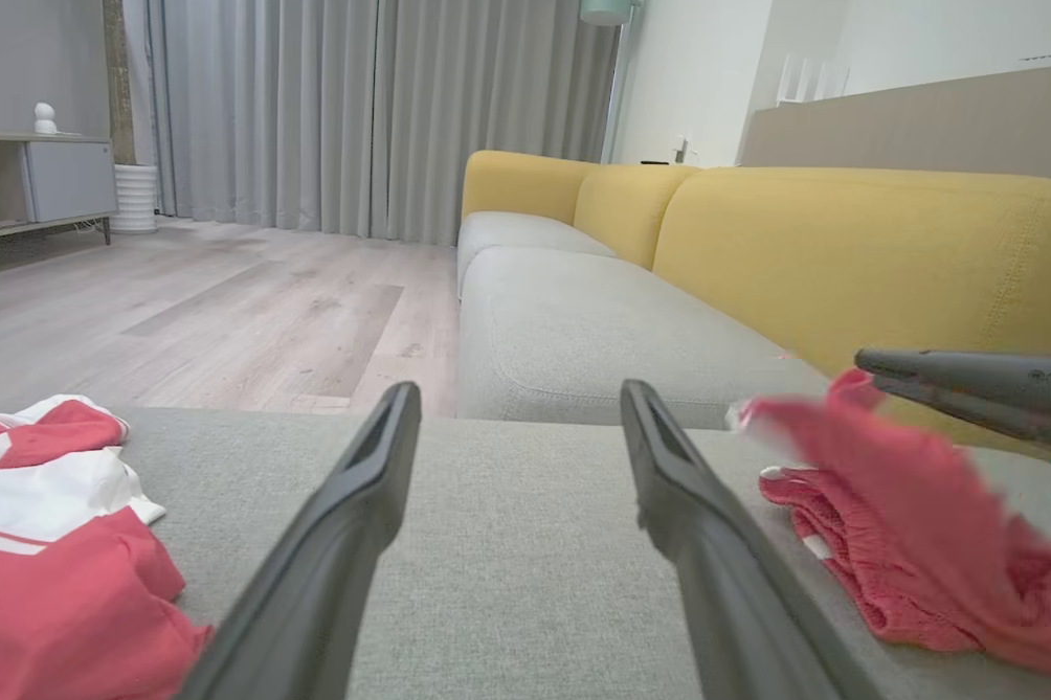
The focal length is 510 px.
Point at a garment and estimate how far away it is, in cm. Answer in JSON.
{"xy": [961, 583], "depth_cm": 24.0}
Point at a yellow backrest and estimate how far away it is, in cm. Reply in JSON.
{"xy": [626, 190], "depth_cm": 197.9}
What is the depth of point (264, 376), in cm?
132.0
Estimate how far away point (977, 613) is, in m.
0.237
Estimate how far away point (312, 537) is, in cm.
6.7
